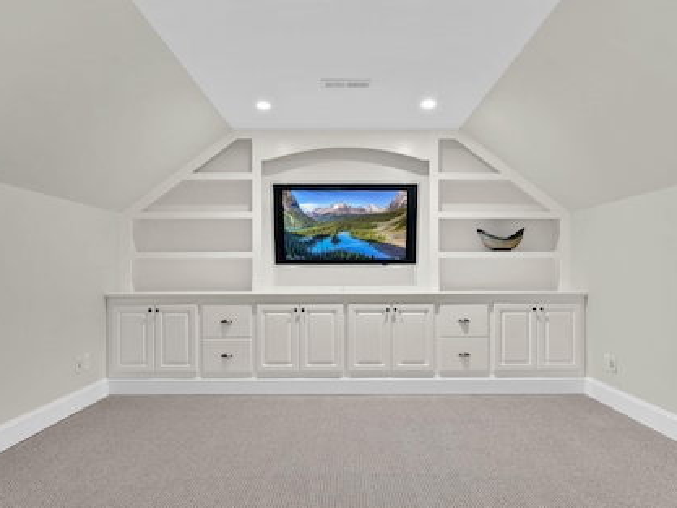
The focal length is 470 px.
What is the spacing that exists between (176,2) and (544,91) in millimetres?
2272

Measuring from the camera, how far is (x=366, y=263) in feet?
15.0

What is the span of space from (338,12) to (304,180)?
2.18 meters

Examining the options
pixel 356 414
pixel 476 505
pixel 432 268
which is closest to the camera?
pixel 476 505

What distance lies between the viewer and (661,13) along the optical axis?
2046 millimetres

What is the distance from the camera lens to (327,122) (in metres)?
4.21

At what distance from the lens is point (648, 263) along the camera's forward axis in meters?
3.22

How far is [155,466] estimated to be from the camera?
8.32ft

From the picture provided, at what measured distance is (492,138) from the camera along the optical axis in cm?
414

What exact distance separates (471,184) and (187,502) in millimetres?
3675

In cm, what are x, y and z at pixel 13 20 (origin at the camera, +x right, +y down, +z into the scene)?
(-137, -98, 202)

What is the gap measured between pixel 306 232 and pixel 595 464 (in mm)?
2990

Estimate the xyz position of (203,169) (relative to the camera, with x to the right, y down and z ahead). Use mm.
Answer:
(-1294, -805, 4557)

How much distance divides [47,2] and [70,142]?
1.09m

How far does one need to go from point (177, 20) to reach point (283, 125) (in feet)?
5.89

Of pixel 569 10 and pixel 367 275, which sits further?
pixel 367 275

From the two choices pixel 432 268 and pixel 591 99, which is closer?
pixel 591 99

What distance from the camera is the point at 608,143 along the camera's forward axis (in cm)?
308

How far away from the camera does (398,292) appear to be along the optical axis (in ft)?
13.4

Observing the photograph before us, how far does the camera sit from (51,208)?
336 cm

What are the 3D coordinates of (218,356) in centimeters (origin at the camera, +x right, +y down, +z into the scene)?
(-104, 89, 404)

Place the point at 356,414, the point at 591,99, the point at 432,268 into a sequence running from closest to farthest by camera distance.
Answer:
the point at 591,99, the point at 356,414, the point at 432,268
